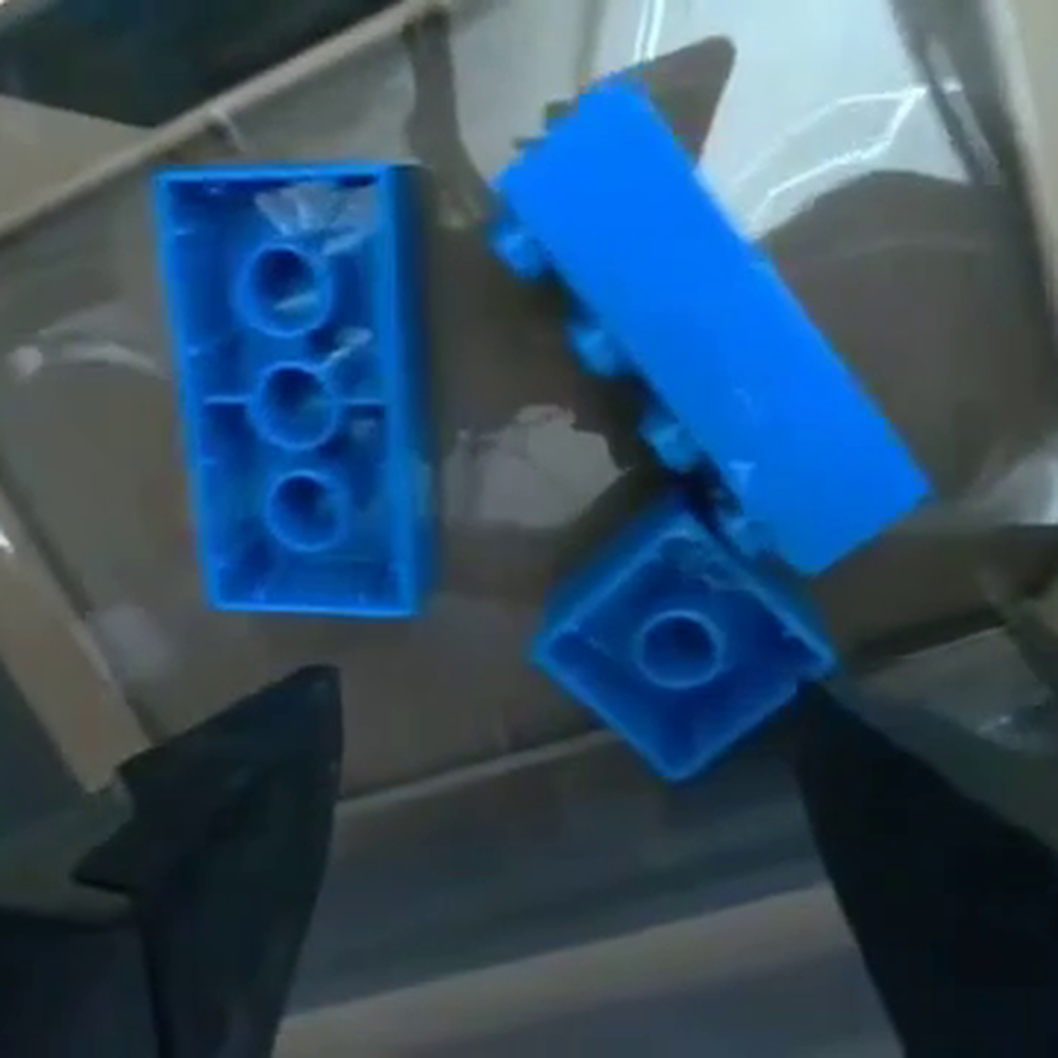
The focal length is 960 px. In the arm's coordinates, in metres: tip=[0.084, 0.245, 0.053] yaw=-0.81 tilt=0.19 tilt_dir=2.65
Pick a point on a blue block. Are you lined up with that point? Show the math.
Blue block: pixel (286, 236)
Spot straight below the gripper: (609, 555)
Error right in the image ≈ -0.046 m
Error up in the image ≈ 0.046 m
Image right, in the arm's axes = (cos(yaw), sin(yaw)) = (cos(-0.81), sin(-0.81)) = (0.689, -0.724)
Image up, in the arm's axes = (-sin(yaw), cos(yaw)) = (0.724, 0.689)
Move = error right * image right + error up * image up = -0.046 * (0.689, -0.724) + 0.046 * (0.724, 0.689) = (0.002, 0.065) m
New position = tip + move = (0.084, 0.245) + (0.002, 0.065) = (0.086, 0.310) m
Distance to move = sqrt(0.002^2 + 0.065^2) = 0.065 m
Lined up (within 0.02 m)? 0.065 >= 0.02, so no
